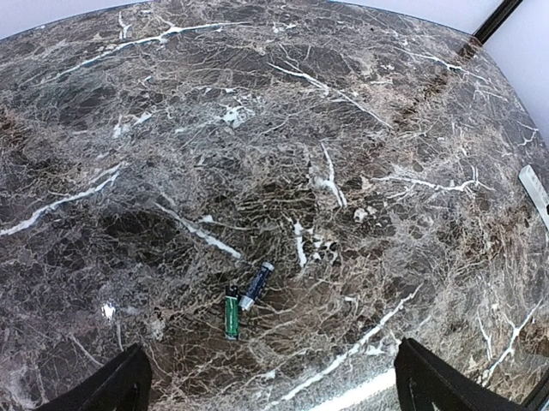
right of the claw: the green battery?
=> No.
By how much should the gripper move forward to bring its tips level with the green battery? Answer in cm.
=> 11.8 cm.
